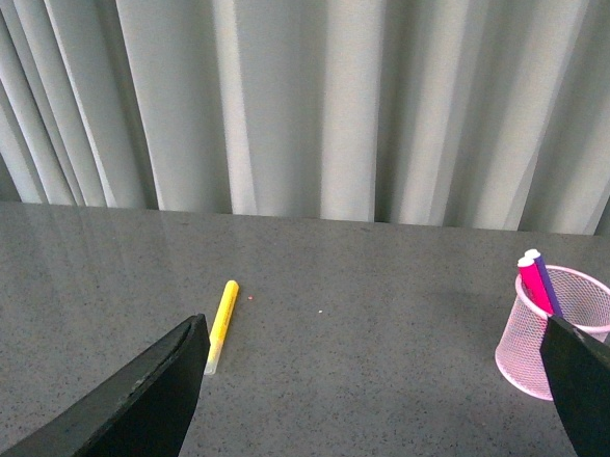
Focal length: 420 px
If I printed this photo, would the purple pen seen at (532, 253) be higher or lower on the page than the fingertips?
Higher
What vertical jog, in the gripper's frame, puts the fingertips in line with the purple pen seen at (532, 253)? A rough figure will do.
126 mm down
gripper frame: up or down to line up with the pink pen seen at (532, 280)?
Down
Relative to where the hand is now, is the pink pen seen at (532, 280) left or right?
Right
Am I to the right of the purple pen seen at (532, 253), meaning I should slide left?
No
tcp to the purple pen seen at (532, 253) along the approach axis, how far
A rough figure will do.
245 mm
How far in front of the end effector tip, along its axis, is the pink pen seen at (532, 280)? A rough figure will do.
237 mm
